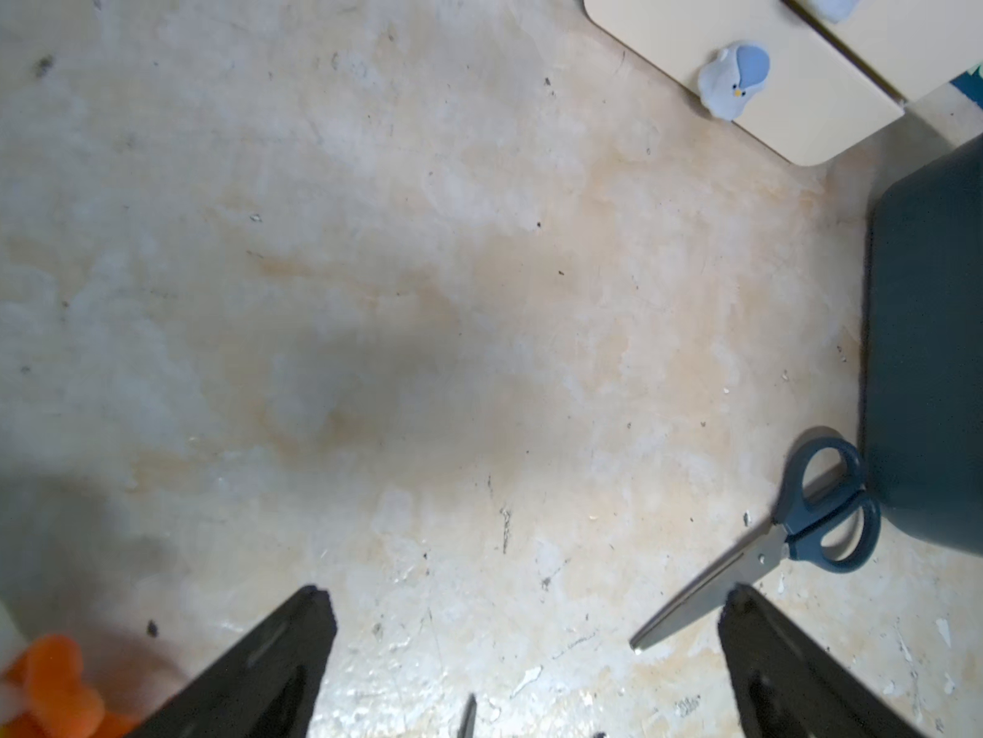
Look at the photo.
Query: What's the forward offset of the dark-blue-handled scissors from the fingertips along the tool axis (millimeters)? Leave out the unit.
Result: 94
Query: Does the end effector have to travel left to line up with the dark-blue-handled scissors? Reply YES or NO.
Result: NO
